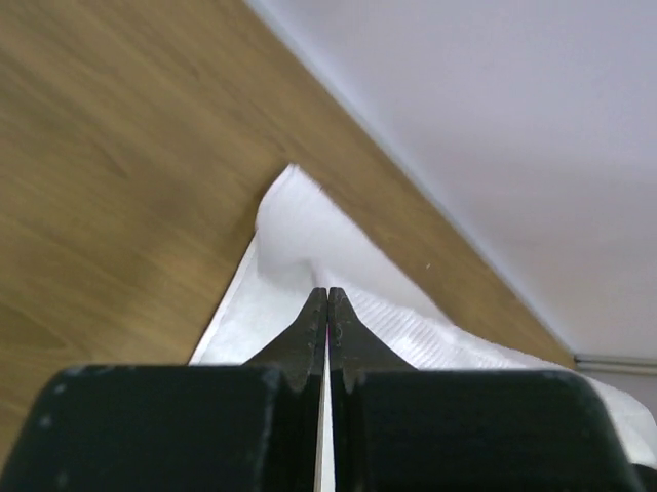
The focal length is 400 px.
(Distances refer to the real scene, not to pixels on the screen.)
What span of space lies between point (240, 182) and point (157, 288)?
0.447ft

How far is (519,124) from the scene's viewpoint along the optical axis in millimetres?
500

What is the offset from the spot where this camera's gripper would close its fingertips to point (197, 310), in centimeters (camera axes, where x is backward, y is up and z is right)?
(-22.5, -4.5, -12.0)

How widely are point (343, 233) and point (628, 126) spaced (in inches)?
13.54

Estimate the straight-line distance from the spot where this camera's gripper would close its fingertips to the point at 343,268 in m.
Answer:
0.338

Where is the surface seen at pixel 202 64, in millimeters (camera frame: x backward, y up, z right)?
(-414, 184, -129)

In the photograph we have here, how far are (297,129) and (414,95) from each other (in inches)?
6.56

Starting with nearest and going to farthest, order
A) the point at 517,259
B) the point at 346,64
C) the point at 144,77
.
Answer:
the point at 144,77 → the point at 346,64 → the point at 517,259

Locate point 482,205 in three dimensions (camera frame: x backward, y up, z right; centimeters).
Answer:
(-64.8, 6.1, 24.8)

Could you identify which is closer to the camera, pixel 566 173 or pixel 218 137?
pixel 218 137

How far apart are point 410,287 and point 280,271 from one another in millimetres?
212

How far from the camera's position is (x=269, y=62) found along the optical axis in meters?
0.467

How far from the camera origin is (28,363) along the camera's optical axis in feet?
0.959

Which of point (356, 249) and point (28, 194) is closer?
point (28, 194)

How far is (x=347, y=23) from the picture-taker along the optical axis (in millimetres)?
477

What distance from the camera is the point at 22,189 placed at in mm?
305

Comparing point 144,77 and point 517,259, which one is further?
point 517,259

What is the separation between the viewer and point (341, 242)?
1.611 feet

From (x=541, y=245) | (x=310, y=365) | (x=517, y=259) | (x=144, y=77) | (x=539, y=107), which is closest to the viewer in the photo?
(x=310, y=365)

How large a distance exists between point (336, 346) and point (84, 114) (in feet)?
1.144

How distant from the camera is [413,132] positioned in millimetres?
580

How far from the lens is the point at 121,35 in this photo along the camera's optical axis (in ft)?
1.203

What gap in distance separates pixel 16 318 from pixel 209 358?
0.493 feet

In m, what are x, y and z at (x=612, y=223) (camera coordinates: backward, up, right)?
(-0.576, 0.027, 0.411)

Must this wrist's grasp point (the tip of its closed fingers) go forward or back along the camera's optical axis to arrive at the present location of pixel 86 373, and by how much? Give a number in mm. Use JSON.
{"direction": "back", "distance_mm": 114}

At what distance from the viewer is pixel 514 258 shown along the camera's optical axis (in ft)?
2.405

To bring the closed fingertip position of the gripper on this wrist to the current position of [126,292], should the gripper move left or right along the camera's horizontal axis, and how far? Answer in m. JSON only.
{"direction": "left", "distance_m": 0.169}
